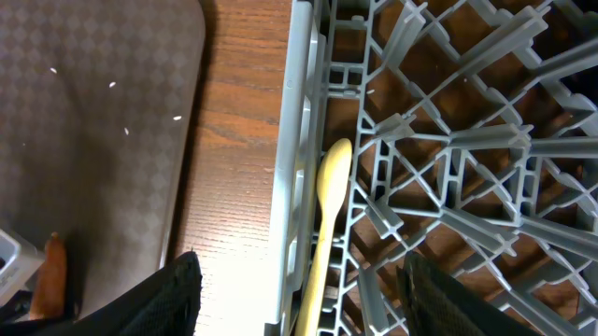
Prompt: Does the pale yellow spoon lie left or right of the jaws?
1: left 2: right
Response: 2: right

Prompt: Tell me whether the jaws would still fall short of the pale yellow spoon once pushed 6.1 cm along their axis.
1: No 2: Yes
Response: 2: Yes

